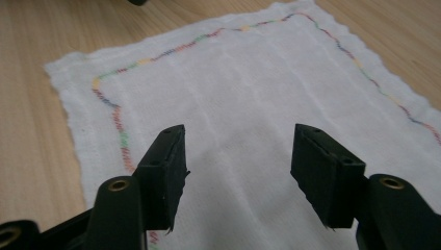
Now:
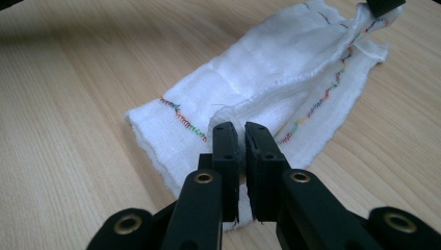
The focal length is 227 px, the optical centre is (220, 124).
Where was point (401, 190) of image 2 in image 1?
out of view
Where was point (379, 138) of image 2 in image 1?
out of view
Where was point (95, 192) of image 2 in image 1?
out of view
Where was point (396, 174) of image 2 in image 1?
out of view
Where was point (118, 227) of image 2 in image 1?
on the gripper
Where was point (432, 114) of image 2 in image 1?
out of view
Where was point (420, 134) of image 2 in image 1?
out of view
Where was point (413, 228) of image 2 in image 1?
on the gripper
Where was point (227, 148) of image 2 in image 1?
on the gripper
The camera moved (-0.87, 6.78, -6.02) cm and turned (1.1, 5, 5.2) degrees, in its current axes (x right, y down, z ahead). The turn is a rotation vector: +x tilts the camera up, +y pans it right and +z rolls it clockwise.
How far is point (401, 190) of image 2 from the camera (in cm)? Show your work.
Same point in image 1: out of view, so can't triangulate
Depth ≈ 17.6 cm
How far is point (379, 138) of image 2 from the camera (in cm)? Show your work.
Same point in image 1: out of view, so can't triangulate
Depth ≈ 20.2 cm
